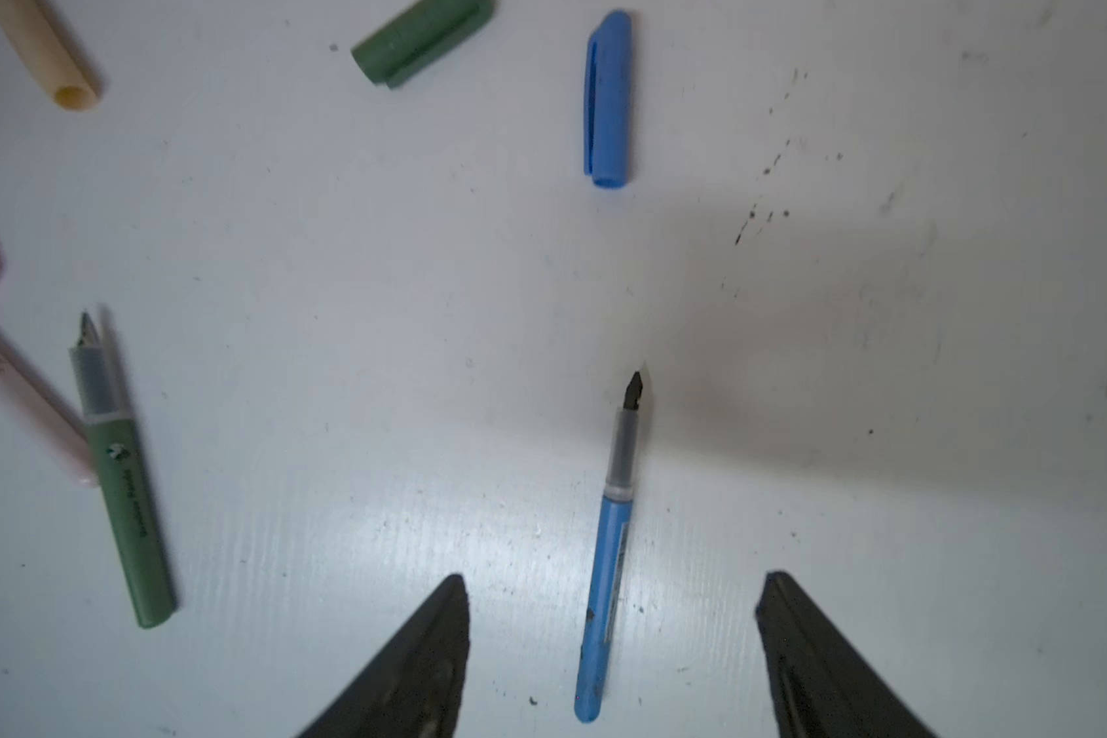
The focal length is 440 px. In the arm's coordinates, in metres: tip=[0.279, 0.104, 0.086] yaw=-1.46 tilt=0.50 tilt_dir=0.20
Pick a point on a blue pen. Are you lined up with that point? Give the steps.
Blue pen: pixel (616, 503)
Spot straight below the gripper: (621, 498)
Gap right in the picture: about -0.001 m
Gap up in the picture: about -0.002 m
Picture right, in the arm's axes = (cos(yaw), sin(yaw)) = (cos(-1.46), sin(-1.46)) = (0.111, -0.994)
Picture up, in the arm's axes = (-sin(yaw), cos(yaw)) = (0.994, 0.111)
Move = gap right * picture right + gap up * picture up = -0.001 * (0.111, -0.994) + (-0.002) * (0.994, 0.111) = (-0.002, 0.001) m
New position = tip + move = (0.279, 0.104) + (-0.002, 0.001) = (0.277, 0.105) m
Length of the move = sqrt((-0.002)^2 + 0.001^2) = 0.002 m
Lined up (within 0.02 m)? 0.002 < 0.02, so yes
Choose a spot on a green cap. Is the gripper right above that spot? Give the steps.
Green cap: pixel (415, 38)
Spot straight below the gripper: (621, 498)
Gap right in the picture: about -0.077 m
Gap up in the picture: about 0.162 m
Picture right, in the arm's axes = (cos(yaw), sin(yaw)) = (cos(-1.46), sin(-1.46)) = (0.111, -0.994)
Picture up, in the arm's axes = (-sin(yaw), cos(yaw)) = (0.994, 0.111)
Move = gap right * picture right + gap up * picture up = -0.077 * (0.111, -0.994) + 0.162 * (0.994, 0.111) = (0.152, 0.095) m
New position = tip + move = (0.279, 0.104) + (0.152, 0.095) = (0.431, 0.199) m
Length of the move = sqrt(0.152^2 + 0.095^2) = 0.179 m
Lined up (within 0.02 m)? 0.179 >= 0.02, so no
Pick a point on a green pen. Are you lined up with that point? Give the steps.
Green pen: pixel (110, 427)
Spot straight below the gripper: (621, 498)
Gap right in the picture: about -0.207 m
Gap up in the picture: about 0.024 m
Picture right, in the arm's axes = (cos(yaw), sin(yaw)) = (cos(-1.46), sin(-1.46)) = (0.111, -0.994)
Picture up, in the arm's axes = (-sin(yaw), cos(yaw)) = (0.994, 0.111)
Move = gap right * picture right + gap up * picture up = -0.207 * (0.111, -0.994) + 0.024 * (0.994, 0.111) = (0.001, 0.208) m
New position = tip + move = (0.279, 0.104) + (0.001, 0.208) = (0.280, 0.312) m
Length of the move = sqrt(0.001^2 + 0.208^2) = 0.208 m
Lined up (within 0.02 m)? 0.208 >= 0.02, so no
